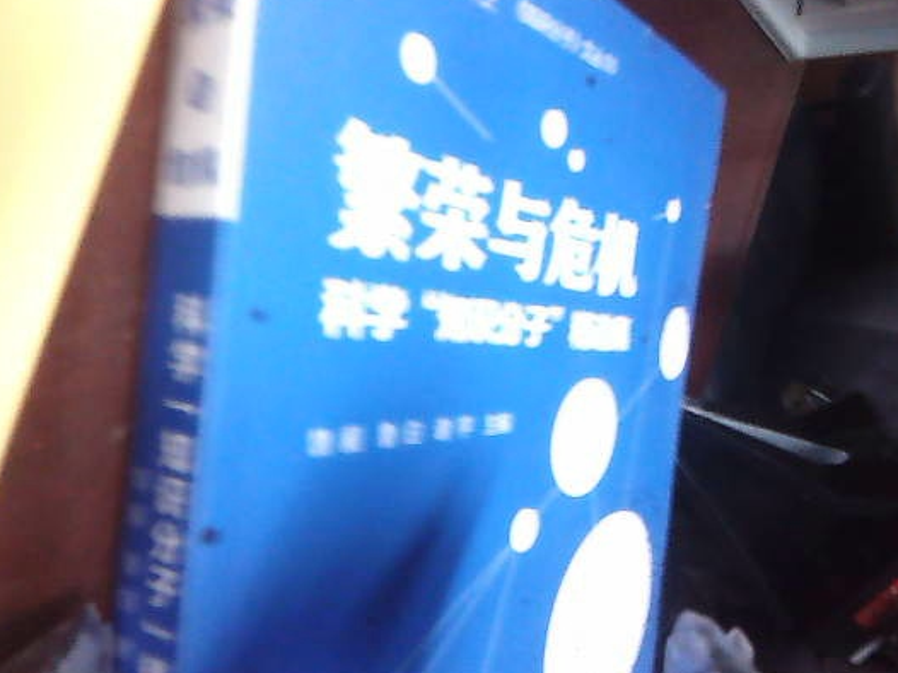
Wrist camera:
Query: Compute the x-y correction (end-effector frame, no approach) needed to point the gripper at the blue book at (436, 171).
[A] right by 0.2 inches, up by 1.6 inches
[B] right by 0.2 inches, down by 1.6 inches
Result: [A]
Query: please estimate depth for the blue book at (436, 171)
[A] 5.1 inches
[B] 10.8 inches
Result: [A]
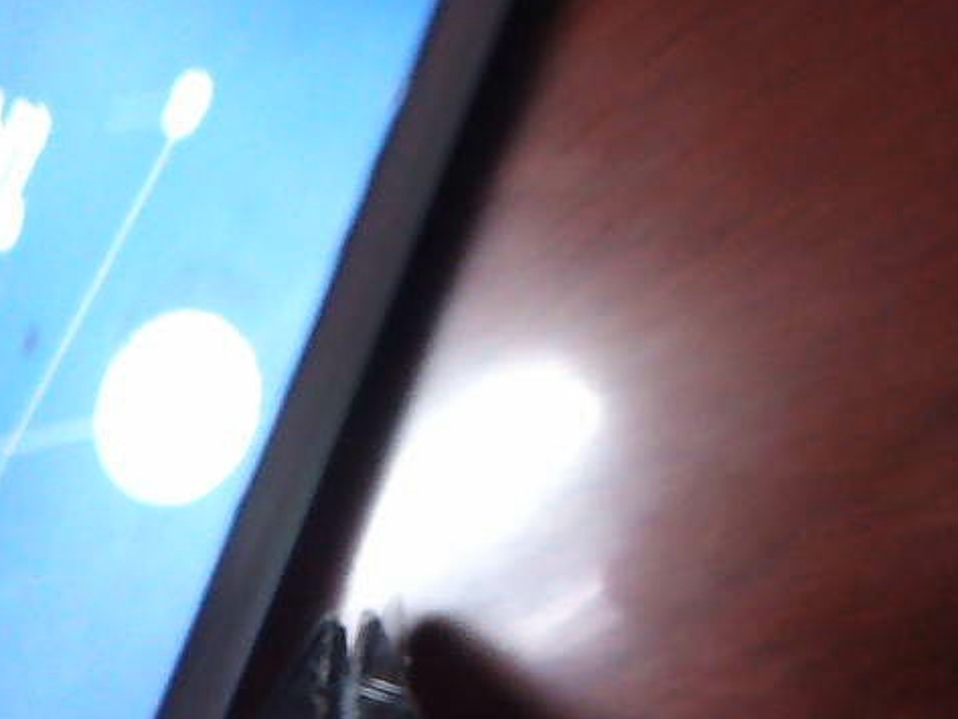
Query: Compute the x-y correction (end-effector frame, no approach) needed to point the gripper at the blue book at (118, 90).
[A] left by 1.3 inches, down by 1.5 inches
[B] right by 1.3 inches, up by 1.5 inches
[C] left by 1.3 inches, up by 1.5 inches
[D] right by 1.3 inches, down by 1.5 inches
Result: [C]
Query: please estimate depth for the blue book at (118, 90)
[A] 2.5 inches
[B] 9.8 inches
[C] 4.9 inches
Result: [C]
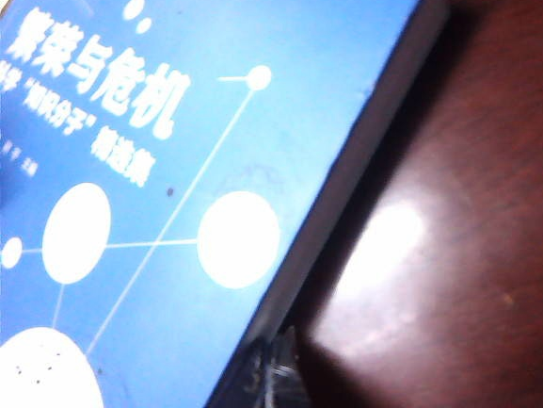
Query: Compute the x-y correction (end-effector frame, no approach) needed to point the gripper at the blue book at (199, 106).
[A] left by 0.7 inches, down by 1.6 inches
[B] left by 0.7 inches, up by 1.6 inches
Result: [B]
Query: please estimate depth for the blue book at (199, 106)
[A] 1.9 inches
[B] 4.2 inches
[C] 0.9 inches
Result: [B]
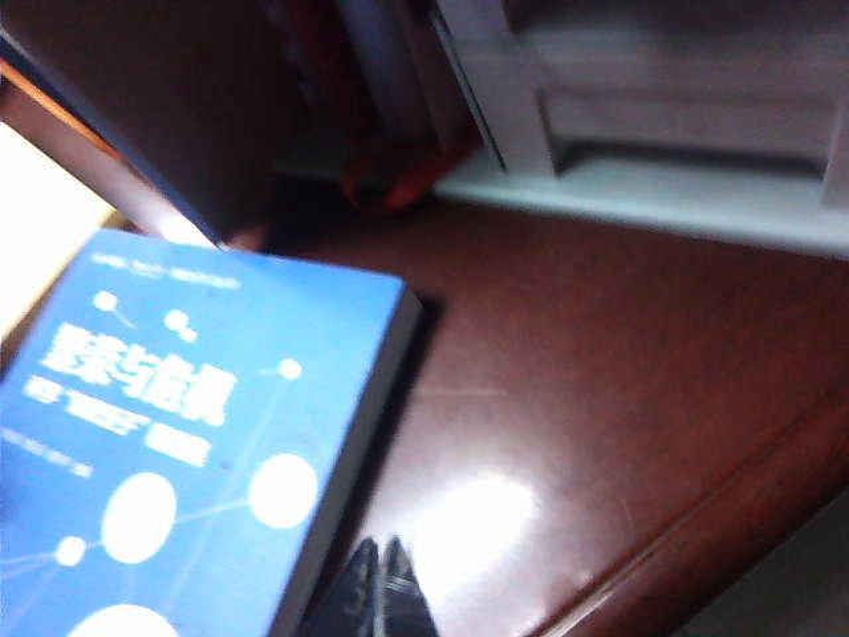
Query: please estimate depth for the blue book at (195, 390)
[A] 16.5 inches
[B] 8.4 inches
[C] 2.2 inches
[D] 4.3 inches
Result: [B]
